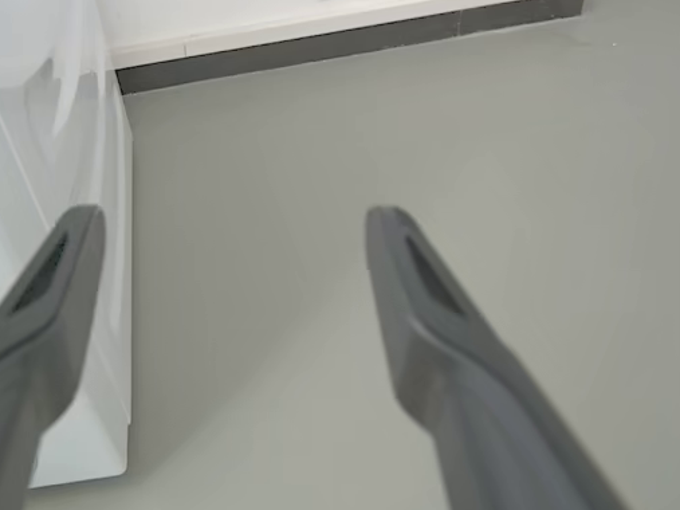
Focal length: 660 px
Between the point at (x=388, y=59) and the point at (x=672, y=364), the greater distance from the camera belongs to the point at (x=388, y=59).
When the point at (x=93, y=61) and the point at (x=496, y=99) are compared by camera distance, the farther is the point at (x=496, y=99).
When the point at (x=102, y=509) and the point at (x=559, y=42) are compared by distance to the camera, the closer is the point at (x=102, y=509).
From where the picture was taken, the point at (x=145, y=426) is about 0.586 m away.
